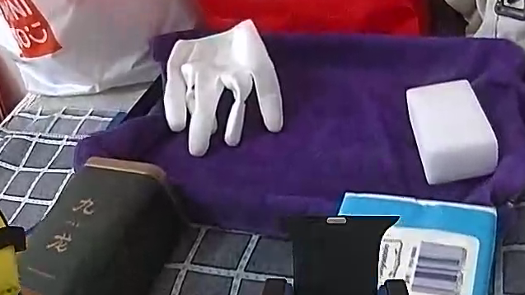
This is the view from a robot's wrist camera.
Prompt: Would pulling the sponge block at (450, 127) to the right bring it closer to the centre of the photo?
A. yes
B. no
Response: B.

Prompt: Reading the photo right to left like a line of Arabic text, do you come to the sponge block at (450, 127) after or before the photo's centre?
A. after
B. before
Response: B.

